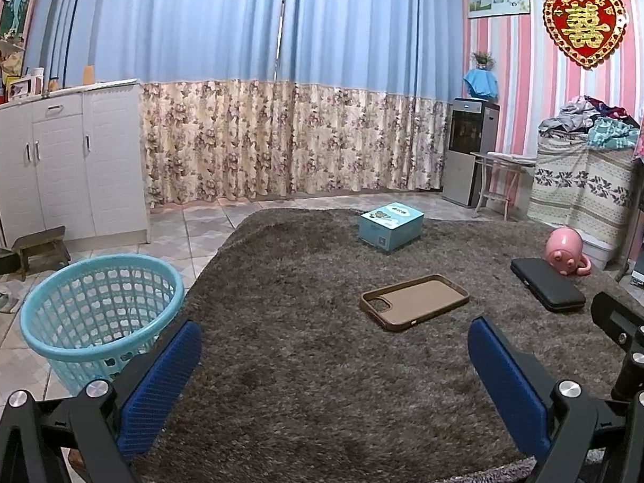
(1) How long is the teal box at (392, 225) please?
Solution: Estimated 125 mm.
